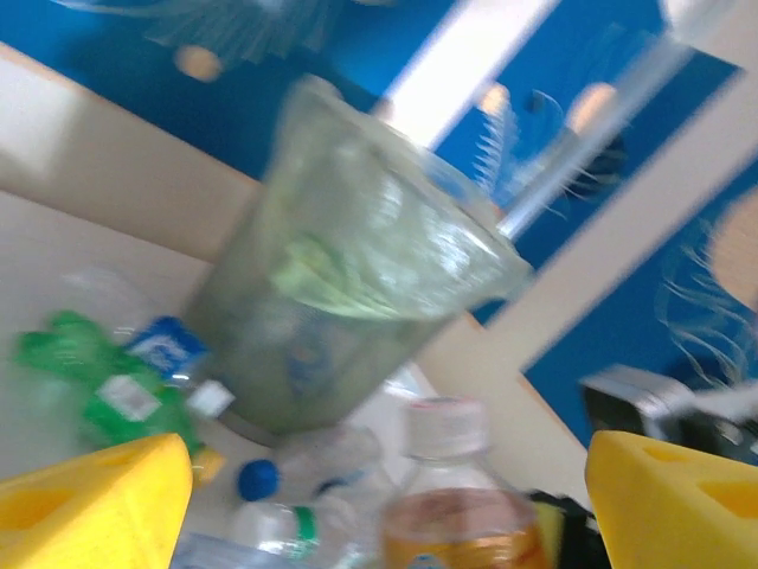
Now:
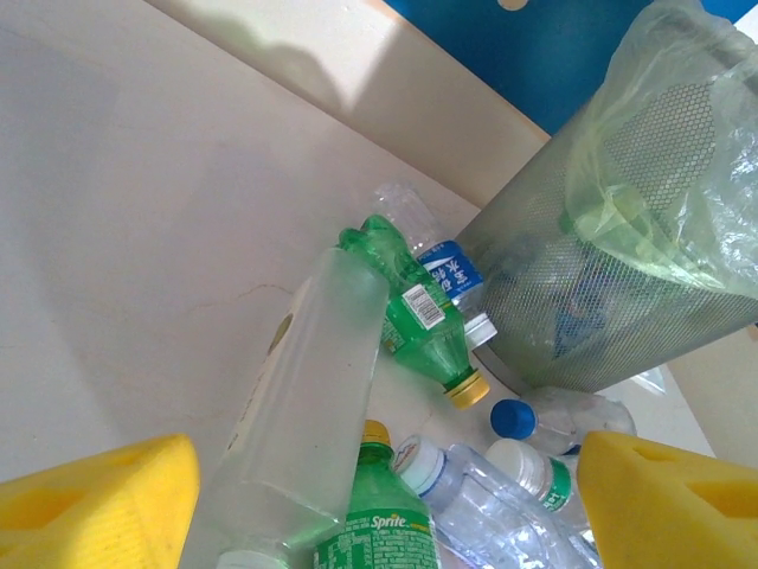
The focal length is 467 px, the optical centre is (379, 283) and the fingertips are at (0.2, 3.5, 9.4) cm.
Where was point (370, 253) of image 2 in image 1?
[58, 354]
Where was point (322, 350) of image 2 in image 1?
out of view
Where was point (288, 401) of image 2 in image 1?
out of view
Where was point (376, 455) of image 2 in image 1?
out of view
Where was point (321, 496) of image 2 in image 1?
out of view
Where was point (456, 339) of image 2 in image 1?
[181, 419]
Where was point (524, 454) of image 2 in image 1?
[266, 515]
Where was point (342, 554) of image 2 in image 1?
out of view
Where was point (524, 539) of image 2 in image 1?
out of view
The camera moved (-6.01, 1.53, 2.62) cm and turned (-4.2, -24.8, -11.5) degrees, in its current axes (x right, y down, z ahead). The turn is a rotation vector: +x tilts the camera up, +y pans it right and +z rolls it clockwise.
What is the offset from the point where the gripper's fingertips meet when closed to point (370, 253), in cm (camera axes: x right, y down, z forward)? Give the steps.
Same point in image 1: (58, 354)
Lens distortion: small
Without the rotation = (58, 354) rotated by (4.2, 24.8, 11.5) degrees = (296, 274)
Shift in x = 296 - 370 = -74 px
Pixels from centre = 296 - 379 = -83 px
Depth = (focal length * move right - pixels from centre * move ahead) / shift = (467 * (-6.01) - (-83) * 2.62) / (-74) = (-2806.67 - (-217.46)) / (-74) = -2589.21 / (-74) = 35.0 cm
Right of the camera = (x - centre x) * depth / focal length = (370 - 379) * 35.0 / 467 = -0.7 cm
Down from the camera = (y - centre y) * depth / focal length = (253 - 283) * 35.0 / 467 = -2.2 cm
Offset = (right, down, depth) - fingertips = (-0.7, -2.2, 35.0) - (0.2, 3.5, 9.4) = (-0.9, -5.7, 25.6) cm
Is that point where the fingertips would close? no
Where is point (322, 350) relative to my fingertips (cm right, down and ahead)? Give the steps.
Same point in image 1: out of view, so can't triangulate
Estimated depth: about 25.4 cm
Right of the camera = (x - centre x) * depth / focal length = (322 - 379) * 25.4 / 467 = -3.1 cm
Down from the camera = (y - centre y) * depth / focal length = (350 - 283) * 25.4 / 467 = 3.6 cm
Offset = (right, down, depth) - fingertips = (-3.1, 3.6, 25.4) - (0.2, 3.5, 9.4) = (-3.3, 0.1, 16.0) cm
Is that point where the fingertips would close? no
